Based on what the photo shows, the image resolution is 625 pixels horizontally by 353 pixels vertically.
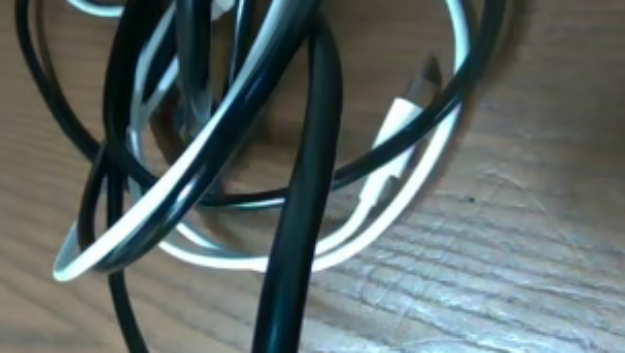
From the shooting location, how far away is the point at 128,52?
0.174 meters

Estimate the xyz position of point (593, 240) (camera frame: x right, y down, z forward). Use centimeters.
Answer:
(5.9, 1.4, 14.7)

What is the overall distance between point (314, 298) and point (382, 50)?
0.216ft

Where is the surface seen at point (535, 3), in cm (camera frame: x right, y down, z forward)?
(4.7, -3.7, 15.1)

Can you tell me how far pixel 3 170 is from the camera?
0.237 m

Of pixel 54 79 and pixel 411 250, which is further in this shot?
pixel 54 79

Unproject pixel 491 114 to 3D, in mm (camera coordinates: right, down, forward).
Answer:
(40, -14, 156)

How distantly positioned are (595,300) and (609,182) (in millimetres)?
25

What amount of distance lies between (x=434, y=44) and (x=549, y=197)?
44 millimetres

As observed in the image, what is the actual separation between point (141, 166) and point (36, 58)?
0.078 meters

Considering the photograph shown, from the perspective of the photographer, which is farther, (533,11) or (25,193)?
(25,193)

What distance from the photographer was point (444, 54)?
0.161 meters

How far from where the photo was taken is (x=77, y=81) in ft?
0.713

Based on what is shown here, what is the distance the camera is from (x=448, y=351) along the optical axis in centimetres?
16.2

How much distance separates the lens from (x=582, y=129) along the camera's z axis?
0.484ft

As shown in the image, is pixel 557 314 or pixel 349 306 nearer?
pixel 557 314

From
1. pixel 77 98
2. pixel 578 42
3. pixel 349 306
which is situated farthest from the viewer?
pixel 77 98

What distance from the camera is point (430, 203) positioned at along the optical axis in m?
0.163

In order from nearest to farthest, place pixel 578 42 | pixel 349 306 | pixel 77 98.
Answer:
pixel 578 42 → pixel 349 306 → pixel 77 98

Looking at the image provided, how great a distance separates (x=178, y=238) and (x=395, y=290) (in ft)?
0.210

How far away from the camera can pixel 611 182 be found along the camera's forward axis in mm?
145

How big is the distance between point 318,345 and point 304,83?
6.9cm

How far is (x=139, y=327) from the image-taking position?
208 mm
